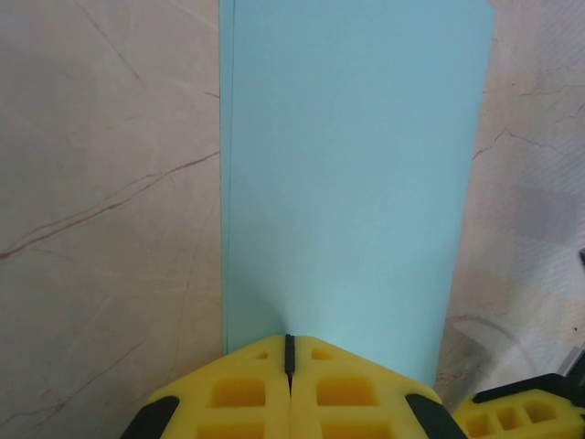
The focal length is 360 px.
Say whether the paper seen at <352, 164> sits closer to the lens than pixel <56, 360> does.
no

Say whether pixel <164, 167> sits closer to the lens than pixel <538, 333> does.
yes

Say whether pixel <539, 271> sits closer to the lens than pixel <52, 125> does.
no

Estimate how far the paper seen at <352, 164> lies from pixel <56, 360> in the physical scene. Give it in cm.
about 7.7 cm

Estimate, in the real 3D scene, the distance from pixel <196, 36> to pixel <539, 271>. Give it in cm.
about 24.1 cm

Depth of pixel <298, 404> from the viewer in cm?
about 6.0 cm

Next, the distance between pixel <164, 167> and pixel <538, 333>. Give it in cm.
about 28.4 cm

